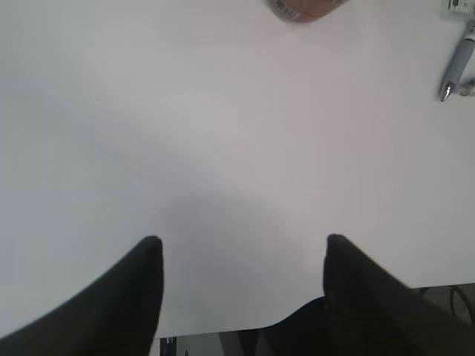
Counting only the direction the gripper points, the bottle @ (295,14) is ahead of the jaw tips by 18 centimeters.
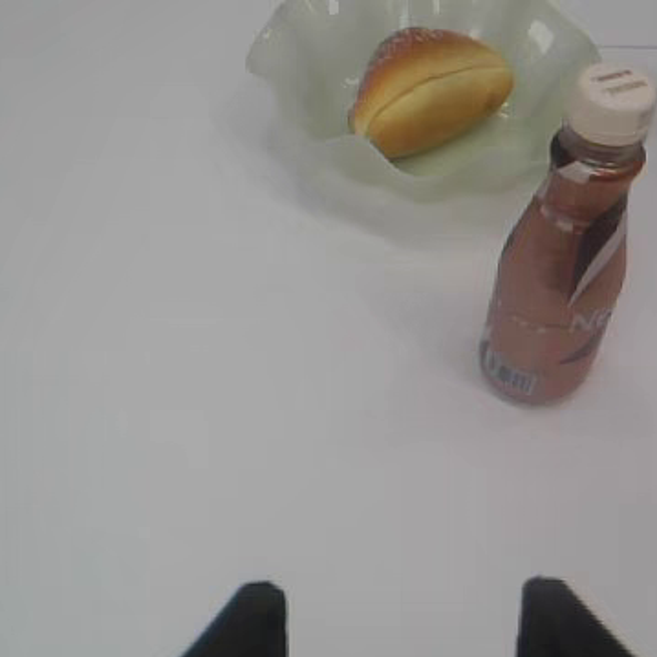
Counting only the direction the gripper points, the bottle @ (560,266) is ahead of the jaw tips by 27 centimeters.
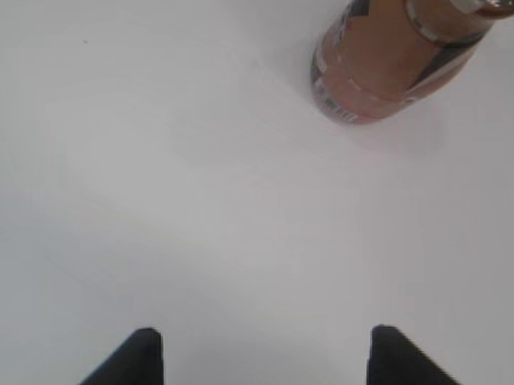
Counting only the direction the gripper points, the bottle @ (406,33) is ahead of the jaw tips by 12 centimeters.
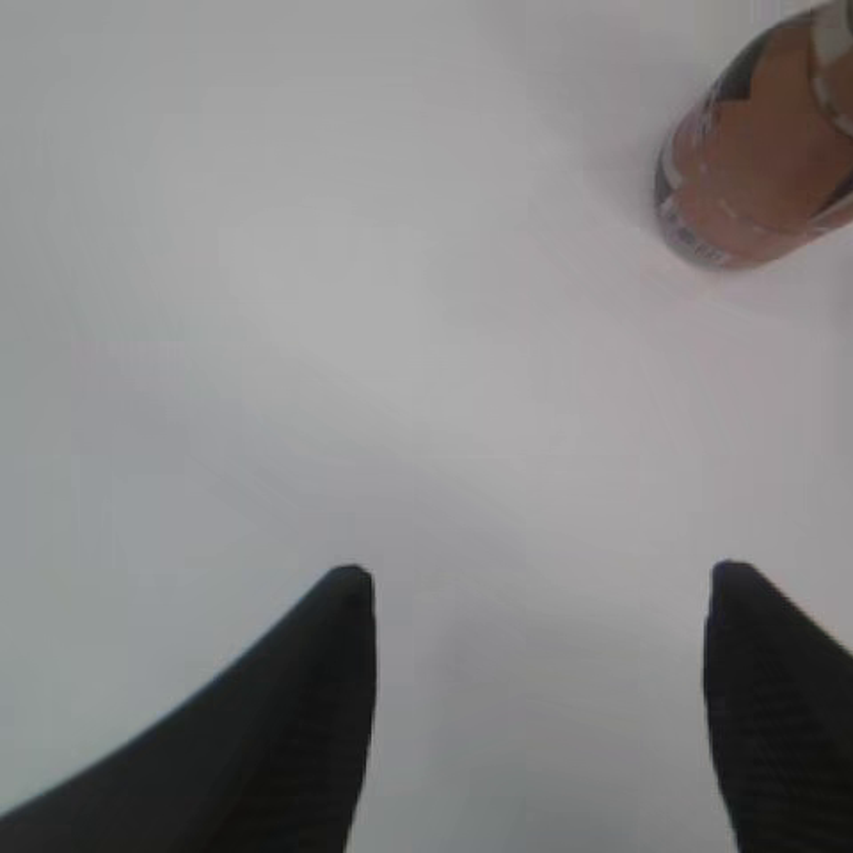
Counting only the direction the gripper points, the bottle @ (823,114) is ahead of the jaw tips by 11 centimeters.
